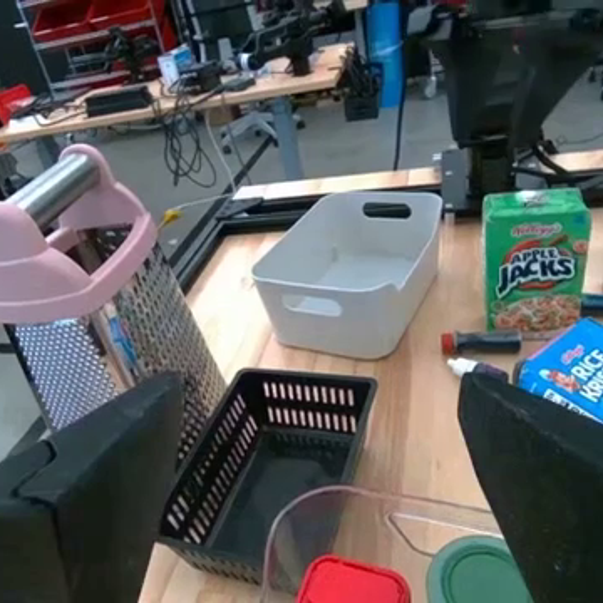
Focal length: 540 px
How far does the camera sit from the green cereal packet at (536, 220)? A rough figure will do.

Somewhere near 42 cm.

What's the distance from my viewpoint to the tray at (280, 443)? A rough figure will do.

About 43 cm from the camera.

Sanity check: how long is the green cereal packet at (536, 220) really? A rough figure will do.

12 cm, roughly.

